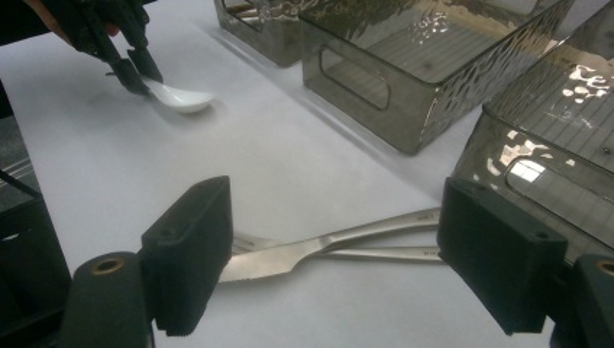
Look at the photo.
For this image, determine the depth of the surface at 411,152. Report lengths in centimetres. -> 27.5
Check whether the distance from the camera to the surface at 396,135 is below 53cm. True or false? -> True.
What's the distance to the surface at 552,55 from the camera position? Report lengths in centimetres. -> 25.2
